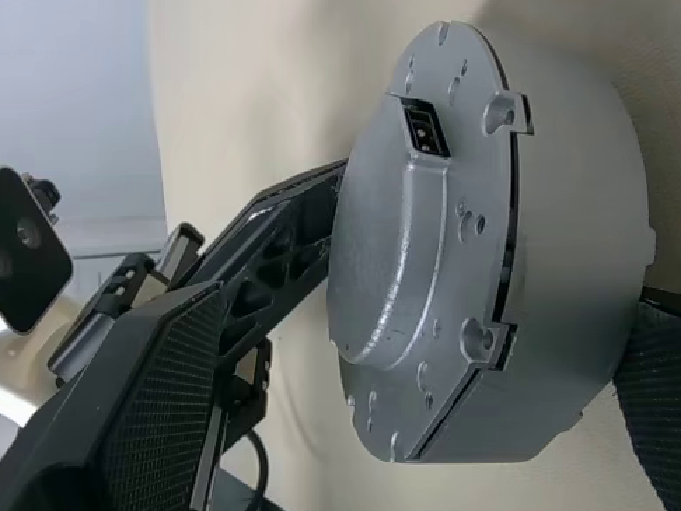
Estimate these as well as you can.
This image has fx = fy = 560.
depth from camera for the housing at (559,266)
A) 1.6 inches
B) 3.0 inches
B
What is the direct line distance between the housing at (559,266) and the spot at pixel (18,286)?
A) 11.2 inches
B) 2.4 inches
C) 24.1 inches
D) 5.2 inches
D
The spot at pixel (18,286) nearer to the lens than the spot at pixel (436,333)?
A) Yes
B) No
B
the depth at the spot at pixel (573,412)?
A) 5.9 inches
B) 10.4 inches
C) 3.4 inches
C
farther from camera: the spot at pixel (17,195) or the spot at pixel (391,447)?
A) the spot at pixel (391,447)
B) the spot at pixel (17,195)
B
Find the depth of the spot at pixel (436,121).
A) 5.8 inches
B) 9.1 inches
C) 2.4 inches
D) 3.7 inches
D
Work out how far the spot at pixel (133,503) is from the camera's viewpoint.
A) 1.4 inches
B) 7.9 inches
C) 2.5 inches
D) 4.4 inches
C
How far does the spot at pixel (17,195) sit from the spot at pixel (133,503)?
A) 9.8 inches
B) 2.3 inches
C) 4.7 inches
C
